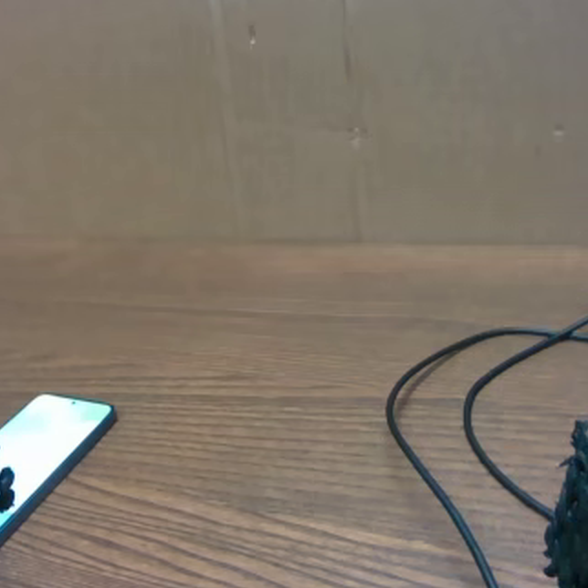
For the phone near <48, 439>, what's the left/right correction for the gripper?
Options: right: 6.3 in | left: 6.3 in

left: 6.3 in

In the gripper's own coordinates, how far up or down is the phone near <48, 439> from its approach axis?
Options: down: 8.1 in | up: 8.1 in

down: 8.1 in

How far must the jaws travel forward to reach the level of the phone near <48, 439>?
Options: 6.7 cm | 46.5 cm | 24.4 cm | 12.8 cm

24.4 cm

